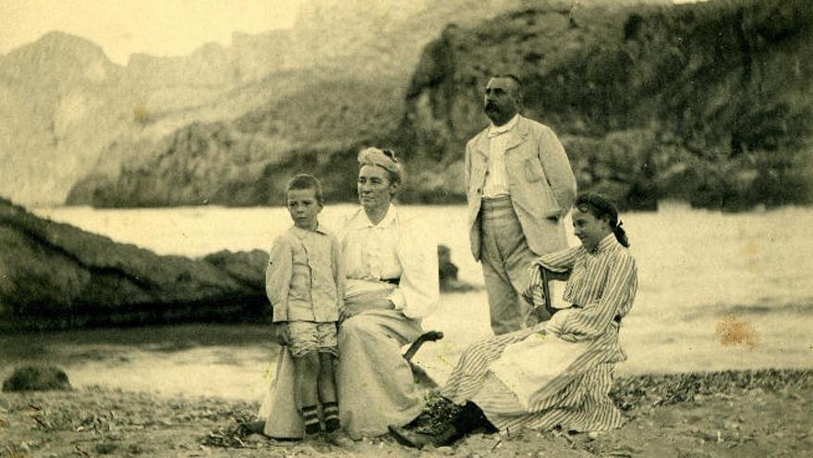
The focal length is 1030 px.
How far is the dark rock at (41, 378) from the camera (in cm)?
556.2
